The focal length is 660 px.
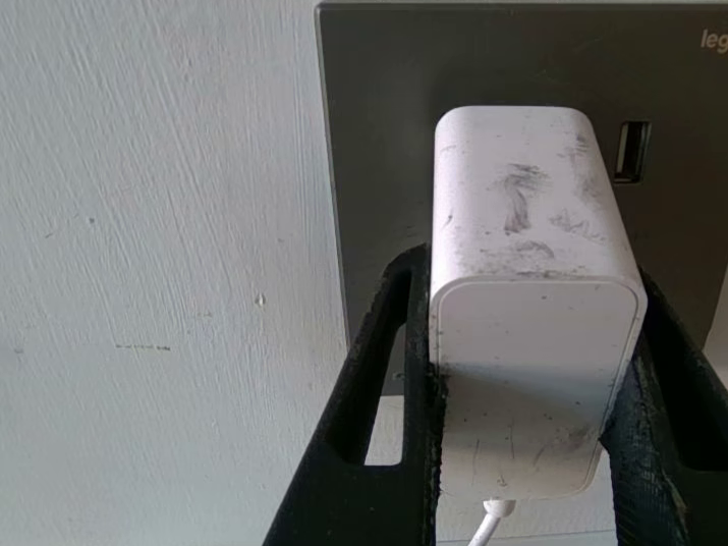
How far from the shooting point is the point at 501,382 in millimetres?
101

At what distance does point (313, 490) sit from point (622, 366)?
5.0 centimetres

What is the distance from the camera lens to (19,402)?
18.3 centimetres

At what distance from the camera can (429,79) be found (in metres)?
0.128

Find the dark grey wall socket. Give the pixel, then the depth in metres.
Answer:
(553,63), 0.125 metres

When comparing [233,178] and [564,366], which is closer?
[564,366]

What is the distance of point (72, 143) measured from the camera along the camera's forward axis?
0.148 metres

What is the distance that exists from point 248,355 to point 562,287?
0.330ft

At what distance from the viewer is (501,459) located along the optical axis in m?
0.113

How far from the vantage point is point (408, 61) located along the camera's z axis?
127 mm

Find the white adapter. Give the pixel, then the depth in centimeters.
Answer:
(533, 227), 9.6 centimeters

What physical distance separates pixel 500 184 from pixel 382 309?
0.093 feet

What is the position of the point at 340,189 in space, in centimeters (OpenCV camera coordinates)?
(-0.5, -1.7, 14.0)

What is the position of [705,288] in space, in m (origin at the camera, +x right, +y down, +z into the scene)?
(0.079, 0.004, 0.146)

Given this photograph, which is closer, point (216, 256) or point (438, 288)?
point (438, 288)

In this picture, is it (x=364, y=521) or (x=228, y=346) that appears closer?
(x=364, y=521)

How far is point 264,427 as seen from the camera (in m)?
0.182

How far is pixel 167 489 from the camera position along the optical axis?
7.66 inches

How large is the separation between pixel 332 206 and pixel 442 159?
0.110ft
